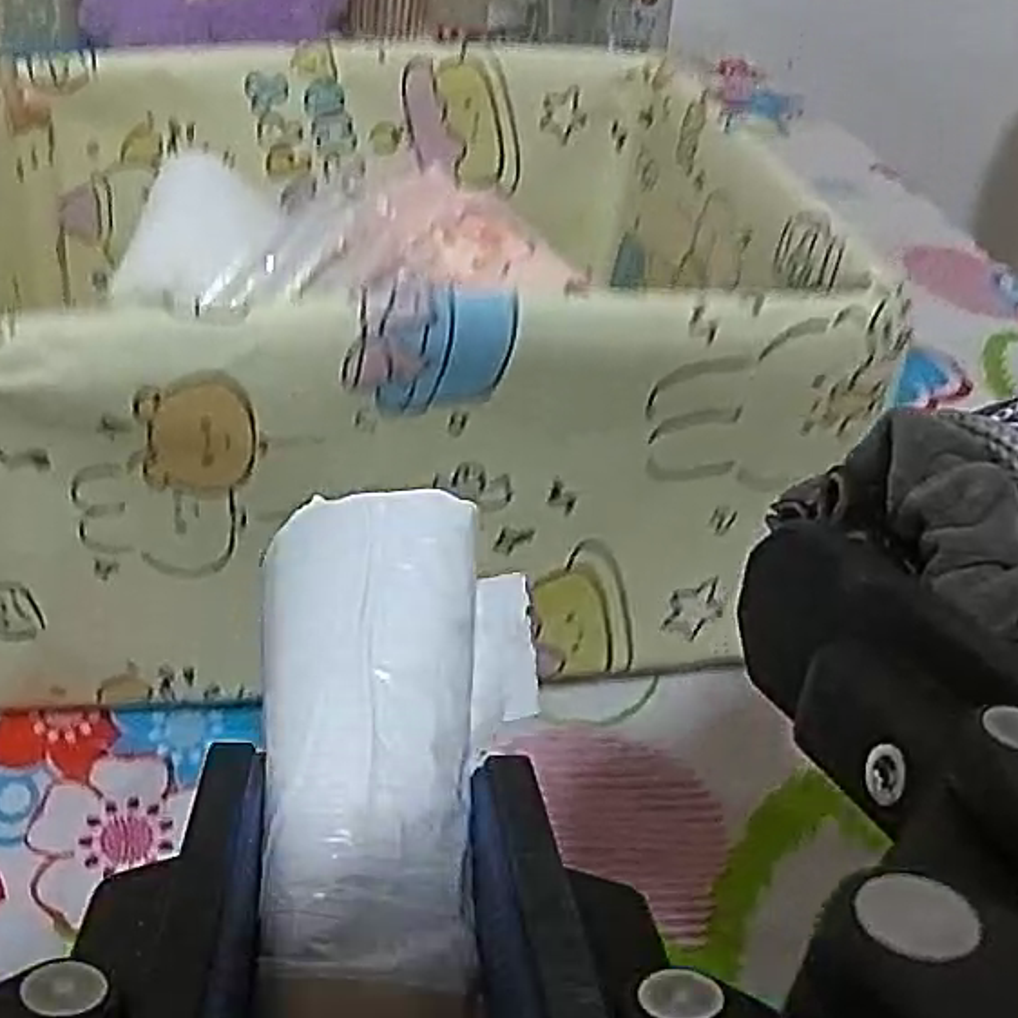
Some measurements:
If a sheet slid horizontally across the camera's lens and covered the white packet at (194, 232) before the white plastic roll at (361, 660), which side did it come in from, right or left?
(A) left
(B) right
-> (A)
Suppose a leash fixed at the camera lets a toy go as far as the pink packet at (466, 252) at most. Could the toy get to the white plastic roll at (361, 660)?
(A) no
(B) yes
-> (B)
Reading the objects left to right like words in a sentence, does the white packet at (194, 232) come before or after the white plastic roll at (361, 660)?
(A) after
(B) before
-> (B)
With scissors working up from the picture's bottom, which of the white plastic roll at (361, 660) or the pink packet at (466, 252) do they reach first?
(A) the pink packet
(B) the white plastic roll
-> (B)
Does the yellow fabric box at (167, 459) come before or after the image centre in a right-to-left scan?
(A) after
(B) before
-> (A)
